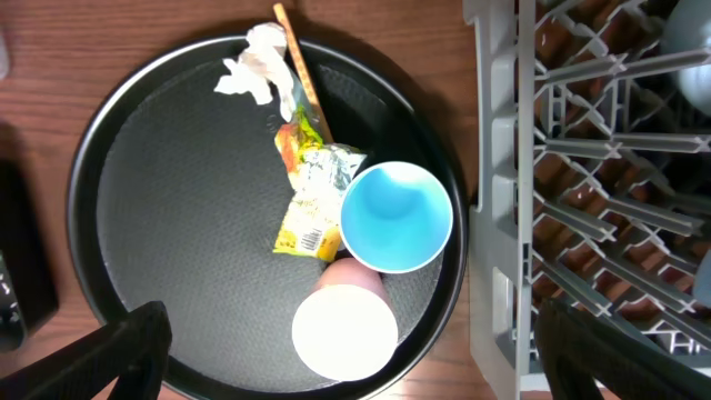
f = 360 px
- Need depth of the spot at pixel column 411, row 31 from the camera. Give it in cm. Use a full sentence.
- From the viewpoint of this photo, the spot at pixel column 411, row 31 is 29.9cm away.
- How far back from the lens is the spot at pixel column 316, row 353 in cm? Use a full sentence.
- The distance between the lens and the spot at pixel column 316, row 353 is 26.7cm.
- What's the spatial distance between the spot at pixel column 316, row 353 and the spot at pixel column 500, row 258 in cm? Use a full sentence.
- The direct distance between the spot at pixel column 316, row 353 and the spot at pixel column 500, row 258 works out to 15.2cm.
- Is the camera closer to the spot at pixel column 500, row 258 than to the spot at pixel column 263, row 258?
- Yep
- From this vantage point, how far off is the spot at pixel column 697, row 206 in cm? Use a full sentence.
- Relative to the camera, the spot at pixel column 697, row 206 sits at a depth of 28.4cm.
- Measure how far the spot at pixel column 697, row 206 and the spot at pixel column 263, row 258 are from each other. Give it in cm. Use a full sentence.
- From the spot at pixel column 697, row 206 to the spot at pixel column 263, row 258 it is 36.6cm.
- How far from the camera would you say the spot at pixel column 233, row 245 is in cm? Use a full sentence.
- The camera sees the spot at pixel column 233, row 245 at a depth of 34.2cm.
